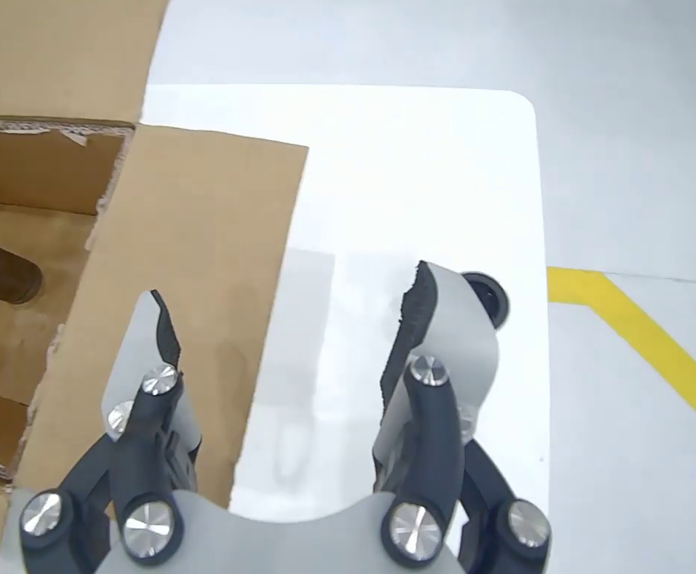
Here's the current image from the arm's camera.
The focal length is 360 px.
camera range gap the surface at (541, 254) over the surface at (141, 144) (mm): 147
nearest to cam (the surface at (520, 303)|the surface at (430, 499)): surface at (430, 499)
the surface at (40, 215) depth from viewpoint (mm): 369
